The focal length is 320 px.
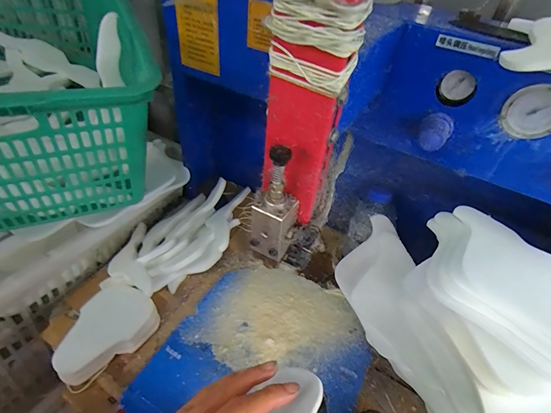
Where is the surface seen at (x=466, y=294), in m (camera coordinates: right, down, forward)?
(0.238, 0.110, 0.396)

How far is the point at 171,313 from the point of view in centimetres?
54.4

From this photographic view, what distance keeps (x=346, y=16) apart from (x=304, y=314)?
0.473 meters

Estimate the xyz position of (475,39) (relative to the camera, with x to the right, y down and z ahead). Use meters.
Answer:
(0.210, -0.176, 0.334)

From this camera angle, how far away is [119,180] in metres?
0.493

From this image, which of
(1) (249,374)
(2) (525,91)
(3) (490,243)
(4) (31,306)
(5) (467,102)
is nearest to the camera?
(1) (249,374)

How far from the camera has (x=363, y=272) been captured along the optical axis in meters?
0.551

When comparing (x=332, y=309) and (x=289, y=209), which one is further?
(x=332, y=309)

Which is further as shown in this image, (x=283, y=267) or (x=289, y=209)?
(x=283, y=267)

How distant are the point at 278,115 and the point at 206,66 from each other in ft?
1.042

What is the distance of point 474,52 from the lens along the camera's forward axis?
1.097ft

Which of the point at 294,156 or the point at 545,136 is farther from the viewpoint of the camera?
the point at 545,136

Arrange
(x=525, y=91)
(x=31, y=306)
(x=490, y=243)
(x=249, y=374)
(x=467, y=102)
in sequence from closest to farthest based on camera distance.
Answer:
(x=249, y=374)
(x=525, y=91)
(x=467, y=102)
(x=490, y=243)
(x=31, y=306)

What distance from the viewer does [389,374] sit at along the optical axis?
505mm

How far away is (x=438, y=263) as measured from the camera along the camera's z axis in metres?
0.434

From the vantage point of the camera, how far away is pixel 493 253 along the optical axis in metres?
0.419

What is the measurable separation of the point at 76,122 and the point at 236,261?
1.218ft

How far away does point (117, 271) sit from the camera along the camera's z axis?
0.560m

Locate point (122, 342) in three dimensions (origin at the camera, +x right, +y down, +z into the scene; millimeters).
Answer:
(-230, 204, 477)

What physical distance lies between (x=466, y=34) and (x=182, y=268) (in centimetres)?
52.7

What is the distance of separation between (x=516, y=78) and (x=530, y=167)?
0.343ft

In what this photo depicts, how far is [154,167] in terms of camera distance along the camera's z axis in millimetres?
647

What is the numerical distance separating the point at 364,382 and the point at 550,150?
1.302ft
